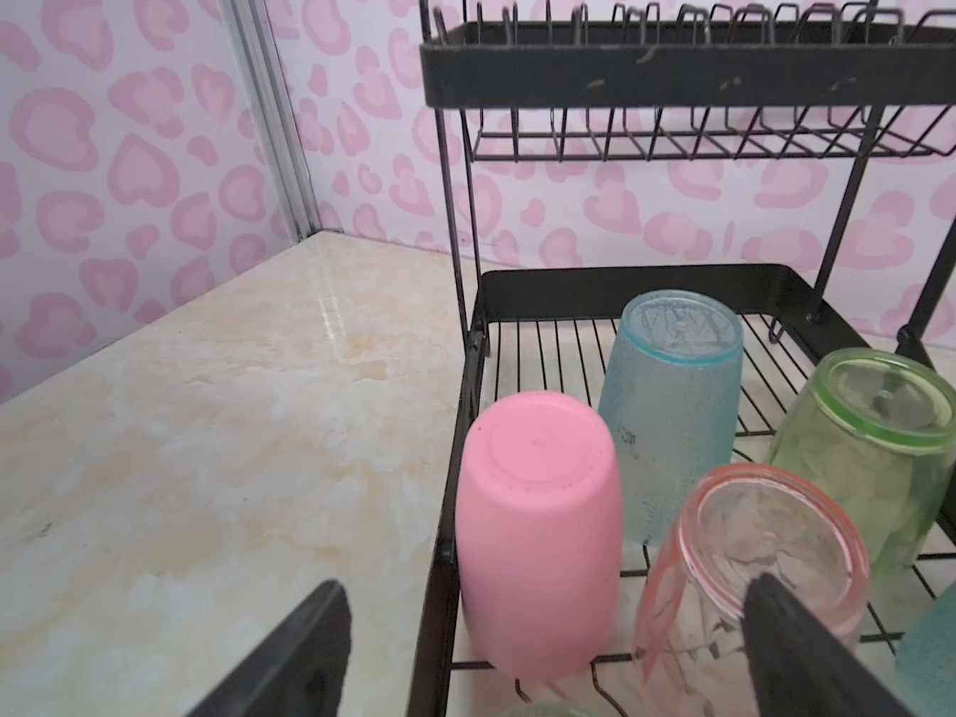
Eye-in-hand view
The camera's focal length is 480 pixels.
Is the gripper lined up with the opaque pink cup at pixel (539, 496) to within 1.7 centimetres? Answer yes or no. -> no
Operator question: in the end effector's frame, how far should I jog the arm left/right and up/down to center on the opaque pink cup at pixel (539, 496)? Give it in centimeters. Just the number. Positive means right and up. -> [-0.2, -3.4]
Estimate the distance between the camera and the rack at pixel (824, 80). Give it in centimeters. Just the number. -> 16.3
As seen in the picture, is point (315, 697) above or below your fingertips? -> below
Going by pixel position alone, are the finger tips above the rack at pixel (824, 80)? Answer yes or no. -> no
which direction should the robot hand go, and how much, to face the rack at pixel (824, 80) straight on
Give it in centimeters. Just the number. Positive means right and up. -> [+9.5, +8.7]
